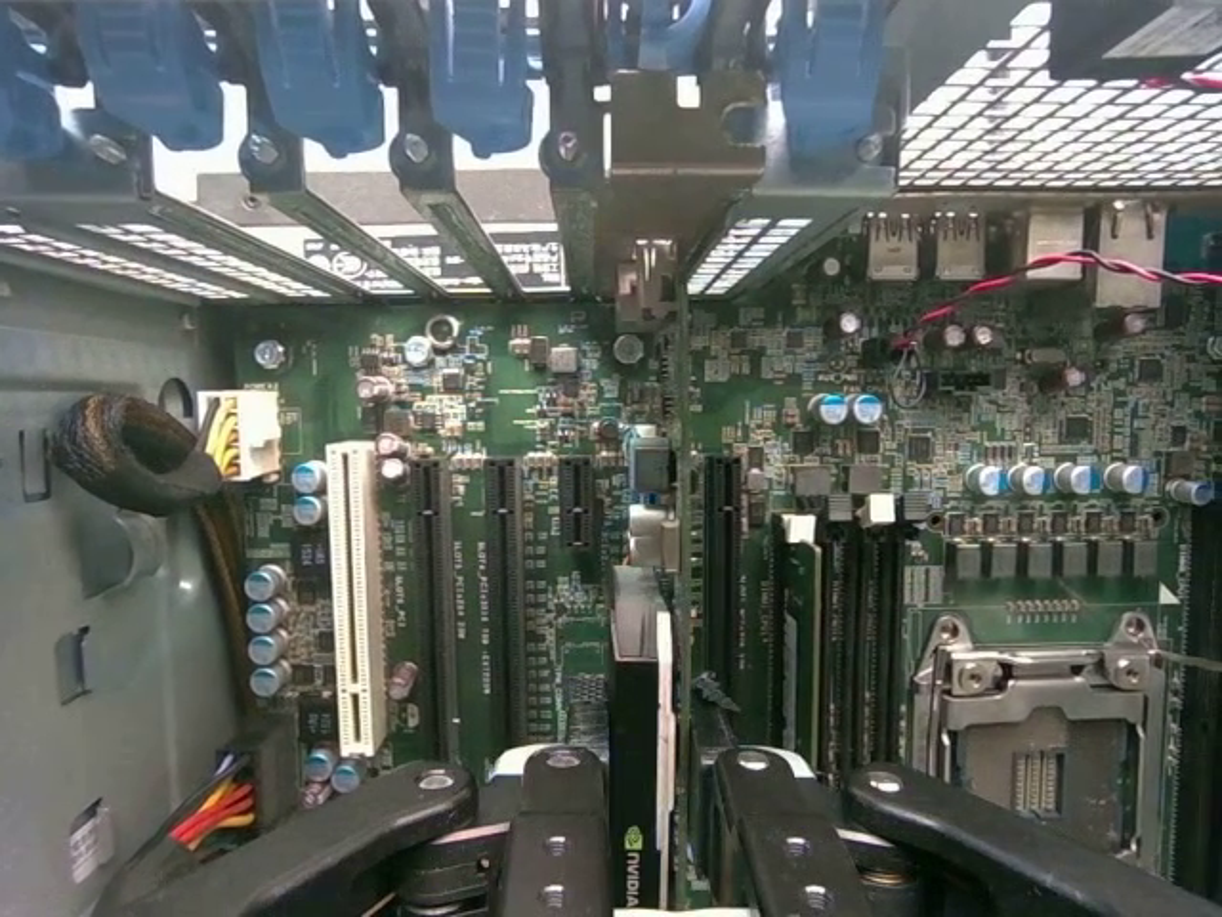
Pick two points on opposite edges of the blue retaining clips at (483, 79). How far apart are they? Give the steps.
Real span ~ 1.1 cm
Edge pixels: (430, 79), (526, 79)
Span in the image = 526 - 430 = 96 px
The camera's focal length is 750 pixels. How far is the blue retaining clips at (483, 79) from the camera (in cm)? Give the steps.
Distance = focal length * real span / span in the image = 750 * 1.1 / 96 = 8.6 cm
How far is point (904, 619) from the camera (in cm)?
21.7
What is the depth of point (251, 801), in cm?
19.5
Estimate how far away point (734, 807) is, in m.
0.094
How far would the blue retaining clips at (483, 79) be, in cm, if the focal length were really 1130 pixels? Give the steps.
Distance = focal length * real span / span in the image = 1130 * 1.1 / 96 = 12.9 cm
